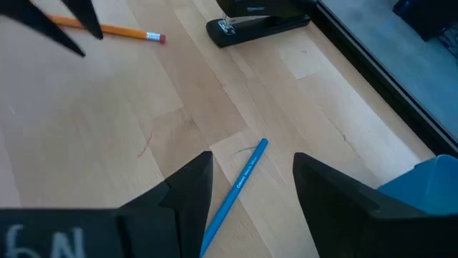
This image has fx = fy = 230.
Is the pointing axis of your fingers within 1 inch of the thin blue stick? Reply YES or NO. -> NO
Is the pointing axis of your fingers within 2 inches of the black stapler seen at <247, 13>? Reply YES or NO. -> NO
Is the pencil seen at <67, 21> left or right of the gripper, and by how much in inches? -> 7.0 left
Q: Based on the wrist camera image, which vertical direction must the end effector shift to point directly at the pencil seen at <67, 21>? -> up
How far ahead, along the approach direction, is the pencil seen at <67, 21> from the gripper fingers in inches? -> 6.5
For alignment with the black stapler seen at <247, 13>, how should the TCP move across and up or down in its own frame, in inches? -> 0.3 right / 3.3 up
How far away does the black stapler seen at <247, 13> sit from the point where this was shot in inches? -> 9.8
